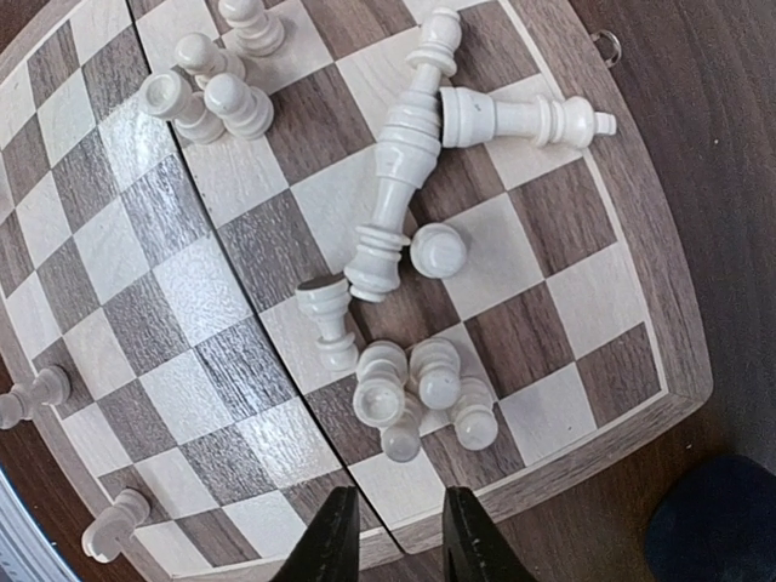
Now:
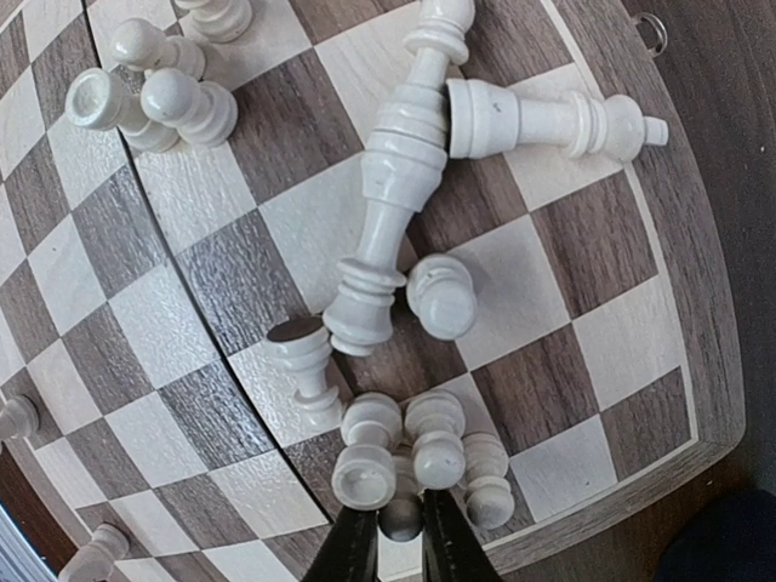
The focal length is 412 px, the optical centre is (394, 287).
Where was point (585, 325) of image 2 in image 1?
[556, 283]
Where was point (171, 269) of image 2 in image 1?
[213, 240]
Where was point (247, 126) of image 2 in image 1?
[281, 124]
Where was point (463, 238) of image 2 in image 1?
[454, 211]
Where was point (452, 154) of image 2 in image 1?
[445, 144]
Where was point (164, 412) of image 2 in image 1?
[197, 369]
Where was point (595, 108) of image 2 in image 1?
[555, 107]
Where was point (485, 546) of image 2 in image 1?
[482, 490]
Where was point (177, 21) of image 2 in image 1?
[220, 36]
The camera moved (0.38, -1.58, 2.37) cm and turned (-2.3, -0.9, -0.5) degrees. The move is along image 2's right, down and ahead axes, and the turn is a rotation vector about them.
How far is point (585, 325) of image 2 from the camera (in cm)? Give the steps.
In image 1: (556, 283)
Lens distortion: too large to triangulate
Estimated depth: about 10.0 cm
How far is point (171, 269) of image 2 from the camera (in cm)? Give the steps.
In image 1: (213, 240)
Lens distortion: too large to triangulate
Estimated depth: about 10.0 cm
